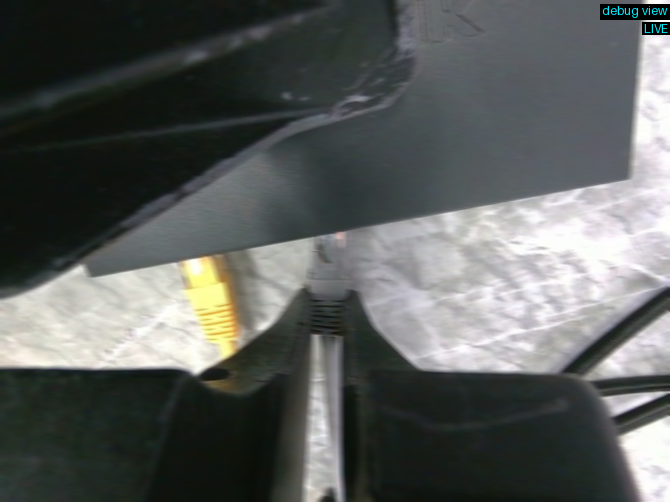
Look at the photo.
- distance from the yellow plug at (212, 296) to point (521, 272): 11 centimetres
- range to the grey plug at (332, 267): 13 centimetres
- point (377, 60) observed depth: 7 centimetres
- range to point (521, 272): 15 centimetres
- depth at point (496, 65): 10 centimetres
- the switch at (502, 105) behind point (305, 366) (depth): 3 centimetres
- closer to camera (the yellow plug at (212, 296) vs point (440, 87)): point (440, 87)
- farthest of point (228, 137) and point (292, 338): point (292, 338)
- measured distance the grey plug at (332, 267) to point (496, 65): 7 centimetres
